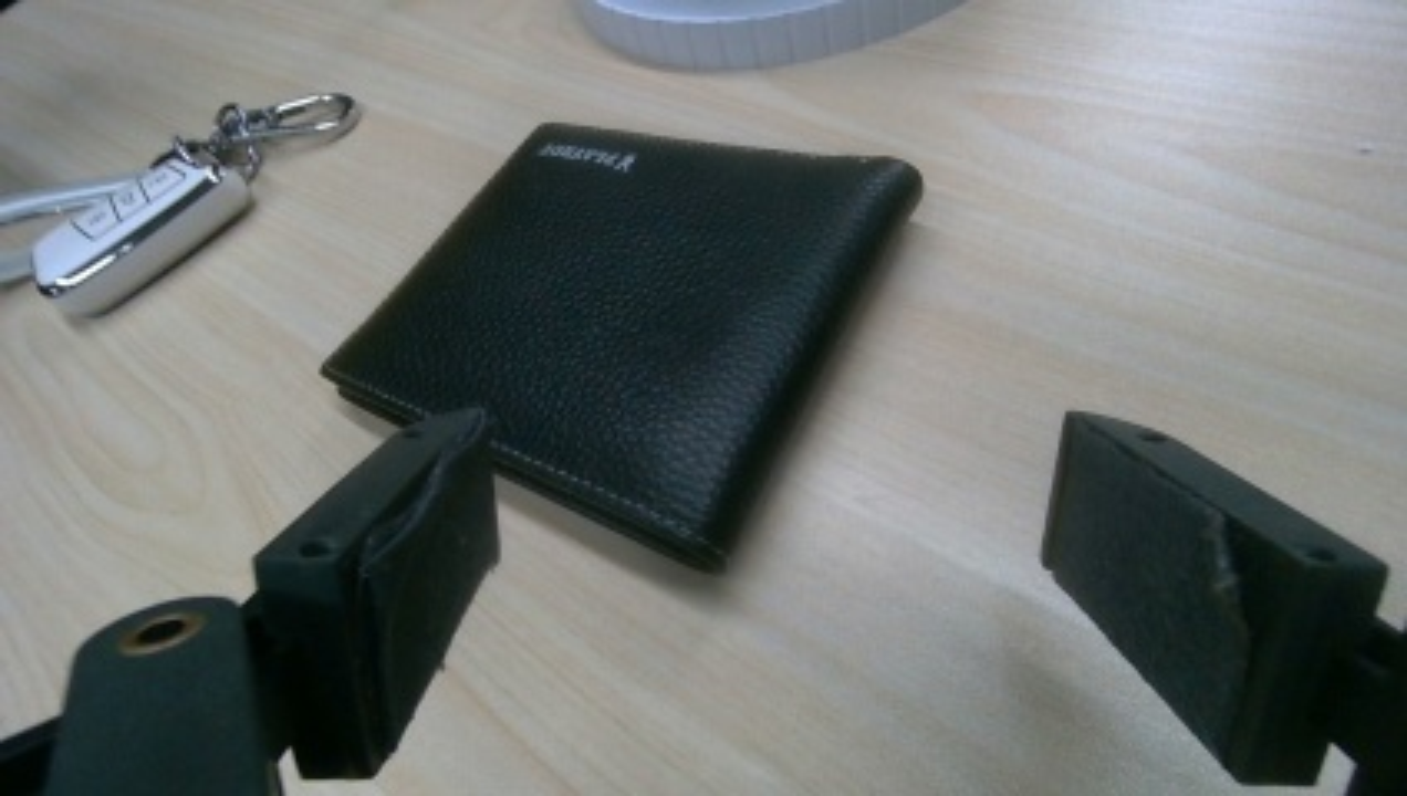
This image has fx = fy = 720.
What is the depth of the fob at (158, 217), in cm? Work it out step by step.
Physical size ≈ 6.6 cm
Endpoints: (43, 294), (231, 169)
Apparent size = √((231 - 43)² + (294 - 169)²) = 226 px
Distance from the camera = focal length · physical size / apparent size = 720 · 6.6 / 226 = 21.0 cm
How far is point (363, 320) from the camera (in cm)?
19.9
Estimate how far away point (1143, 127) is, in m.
0.169
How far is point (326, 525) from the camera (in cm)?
6.7
